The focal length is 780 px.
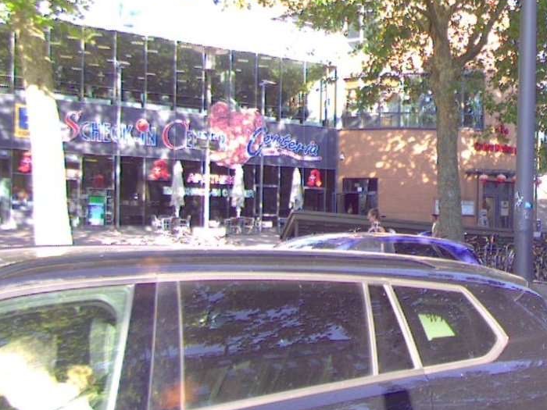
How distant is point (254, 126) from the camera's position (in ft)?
147

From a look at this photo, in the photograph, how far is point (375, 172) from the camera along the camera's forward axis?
4541 cm

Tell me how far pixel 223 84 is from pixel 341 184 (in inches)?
342

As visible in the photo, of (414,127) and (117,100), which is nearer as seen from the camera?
(117,100)

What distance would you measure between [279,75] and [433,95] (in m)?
27.7

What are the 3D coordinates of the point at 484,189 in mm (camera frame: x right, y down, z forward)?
(12207, -907, 44000)

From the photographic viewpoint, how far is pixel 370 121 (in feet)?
151

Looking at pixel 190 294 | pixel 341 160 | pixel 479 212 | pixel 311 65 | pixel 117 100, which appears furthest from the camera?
pixel 341 160

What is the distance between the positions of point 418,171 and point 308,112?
8.35 m

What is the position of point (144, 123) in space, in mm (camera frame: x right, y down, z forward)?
(-6278, -3986, 42396)

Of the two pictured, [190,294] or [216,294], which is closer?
[190,294]

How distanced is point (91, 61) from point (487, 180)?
26.0 metres

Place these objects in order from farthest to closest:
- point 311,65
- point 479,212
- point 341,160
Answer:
point 341,160 > point 479,212 > point 311,65

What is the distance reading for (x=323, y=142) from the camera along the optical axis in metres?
46.6

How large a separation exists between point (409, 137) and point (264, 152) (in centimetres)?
831

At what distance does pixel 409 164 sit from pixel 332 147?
16.3 feet

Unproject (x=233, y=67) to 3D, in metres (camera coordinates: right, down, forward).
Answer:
(-2.27, -8.23, 50.49)

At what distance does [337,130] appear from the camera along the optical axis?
47.1 metres

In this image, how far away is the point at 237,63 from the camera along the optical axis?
49.9m

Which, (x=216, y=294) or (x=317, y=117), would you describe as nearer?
(x=216, y=294)

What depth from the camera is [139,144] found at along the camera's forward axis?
42307 mm

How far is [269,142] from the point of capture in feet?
149

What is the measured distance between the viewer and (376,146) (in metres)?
45.4
